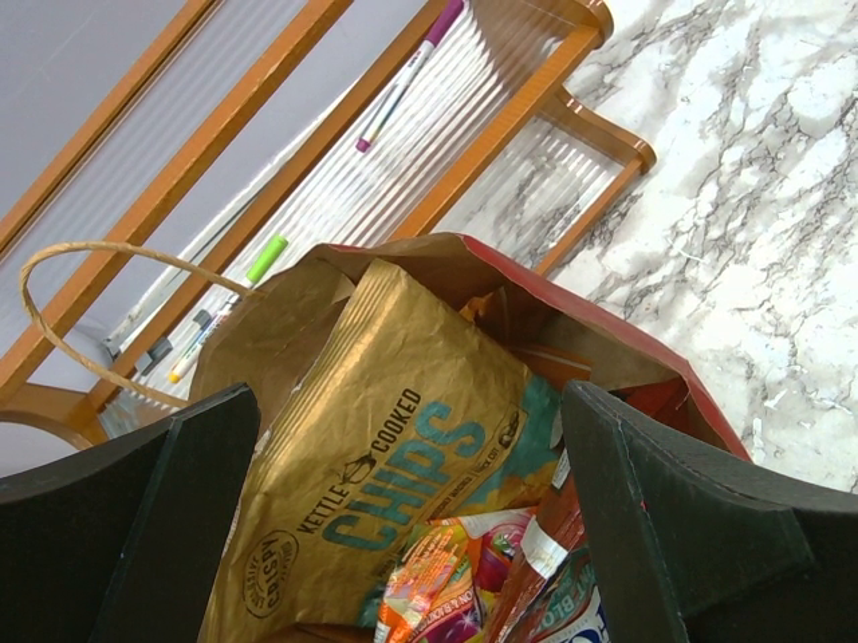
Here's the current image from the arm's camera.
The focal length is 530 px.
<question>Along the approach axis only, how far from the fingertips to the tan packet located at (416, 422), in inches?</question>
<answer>2.6 in</answer>
